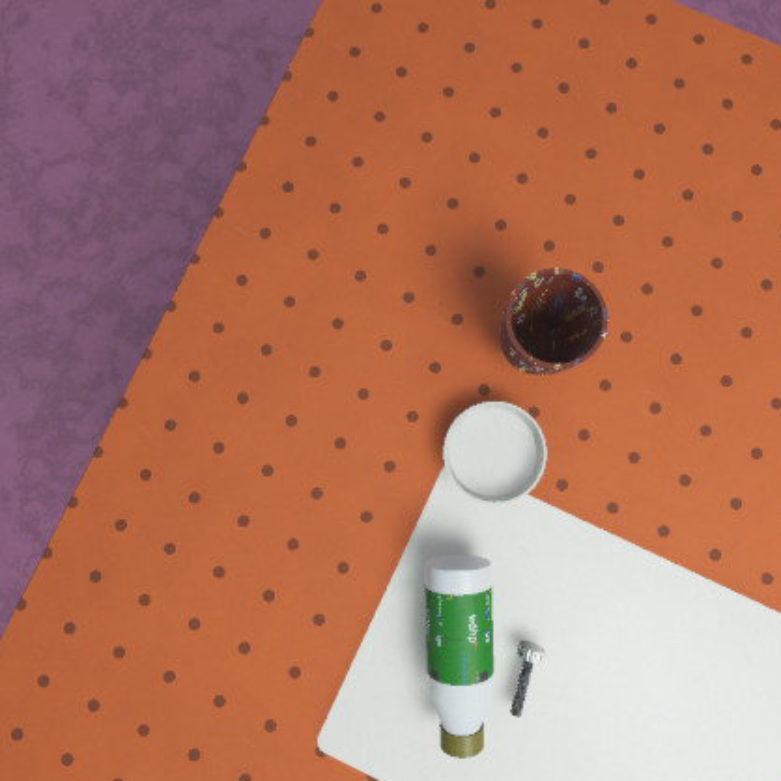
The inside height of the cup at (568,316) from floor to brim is 3.2 inches.
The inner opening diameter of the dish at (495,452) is 2.8 inches.
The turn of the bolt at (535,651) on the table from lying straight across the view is 74 deg.
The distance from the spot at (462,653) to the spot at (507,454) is 5.4 inches.
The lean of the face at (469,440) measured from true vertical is 90 deg.
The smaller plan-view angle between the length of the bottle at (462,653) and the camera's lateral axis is 89 deg.
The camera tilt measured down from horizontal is 82 deg.
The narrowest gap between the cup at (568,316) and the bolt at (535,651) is 7.5 inches.
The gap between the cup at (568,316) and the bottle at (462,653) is 5.2 inches.
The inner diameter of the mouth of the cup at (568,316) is 2.2 inches.
